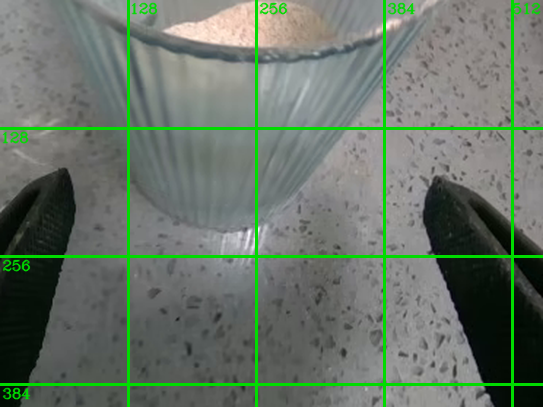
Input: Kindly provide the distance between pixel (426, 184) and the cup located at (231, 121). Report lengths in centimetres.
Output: They're about 12.2 cm apart.
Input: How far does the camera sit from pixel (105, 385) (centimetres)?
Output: Around 14.6 cm.
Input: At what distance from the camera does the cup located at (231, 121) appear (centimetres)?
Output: It's roughly 8.6 cm from the lens.
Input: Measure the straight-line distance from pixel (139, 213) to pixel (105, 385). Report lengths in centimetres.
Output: About 6.0 cm.
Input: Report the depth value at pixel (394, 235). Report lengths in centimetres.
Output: 18.0 cm.
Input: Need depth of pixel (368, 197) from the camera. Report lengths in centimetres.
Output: 18.3 cm or so.
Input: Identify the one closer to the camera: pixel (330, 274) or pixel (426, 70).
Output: Pixel (330, 274), by the look of it.
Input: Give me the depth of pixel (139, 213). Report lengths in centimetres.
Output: Maybe 16.7 cm.
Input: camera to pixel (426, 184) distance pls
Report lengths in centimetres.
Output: That's 18.9 cm.
